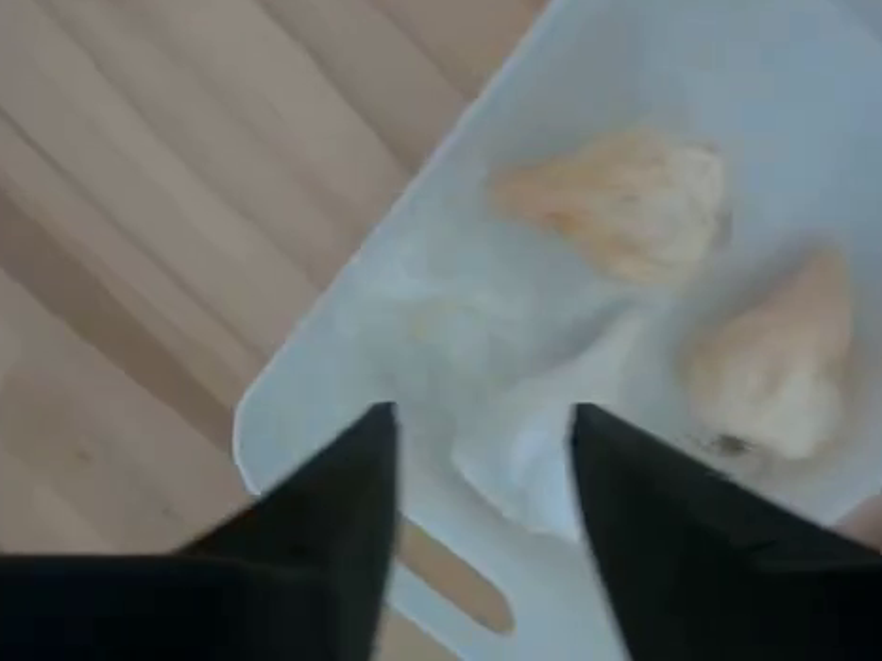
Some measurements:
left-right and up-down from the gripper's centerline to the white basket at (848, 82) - right: 0.11 meters / up: 0.06 meters
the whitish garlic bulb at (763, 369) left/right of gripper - right
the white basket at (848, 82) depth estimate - 0.17 meters
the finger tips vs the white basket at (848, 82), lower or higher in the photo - lower
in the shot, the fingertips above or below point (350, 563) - above
